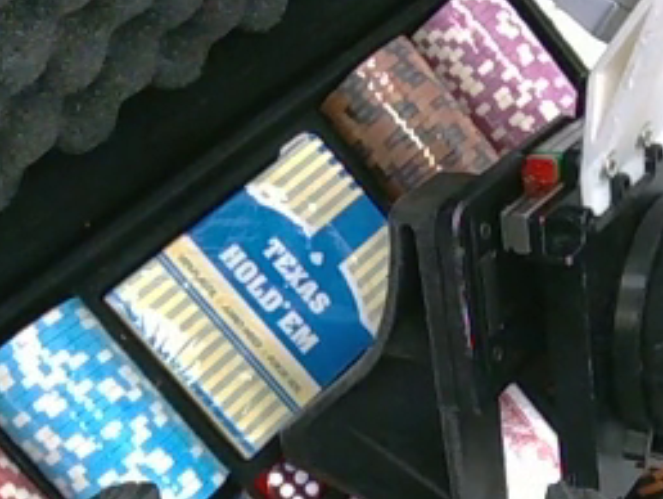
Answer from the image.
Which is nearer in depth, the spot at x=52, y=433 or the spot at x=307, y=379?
the spot at x=52, y=433
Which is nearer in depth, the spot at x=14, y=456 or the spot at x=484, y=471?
the spot at x=484, y=471
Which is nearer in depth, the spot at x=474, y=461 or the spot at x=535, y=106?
the spot at x=474, y=461
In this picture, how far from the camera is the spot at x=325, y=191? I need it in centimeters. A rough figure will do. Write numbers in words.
thirty-four centimetres
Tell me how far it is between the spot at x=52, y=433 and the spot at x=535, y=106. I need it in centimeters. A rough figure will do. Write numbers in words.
nineteen centimetres
